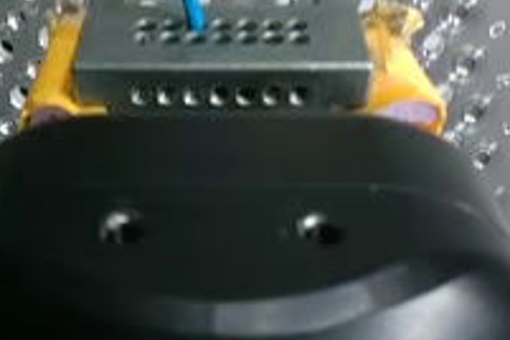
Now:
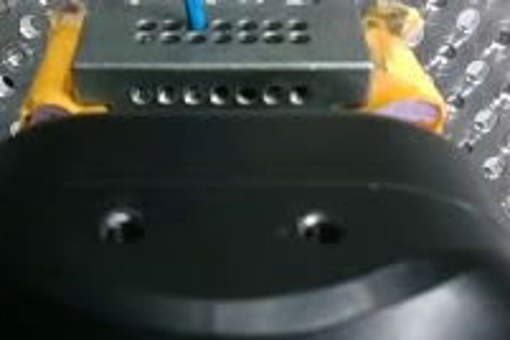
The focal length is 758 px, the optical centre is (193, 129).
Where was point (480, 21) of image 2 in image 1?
out of view
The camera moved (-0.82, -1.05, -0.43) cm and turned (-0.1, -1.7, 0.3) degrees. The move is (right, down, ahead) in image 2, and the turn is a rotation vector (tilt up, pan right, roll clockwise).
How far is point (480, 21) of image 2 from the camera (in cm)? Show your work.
Same point in image 1: out of view, so can't triangulate
Estimated depth ≈ 28.0 cm
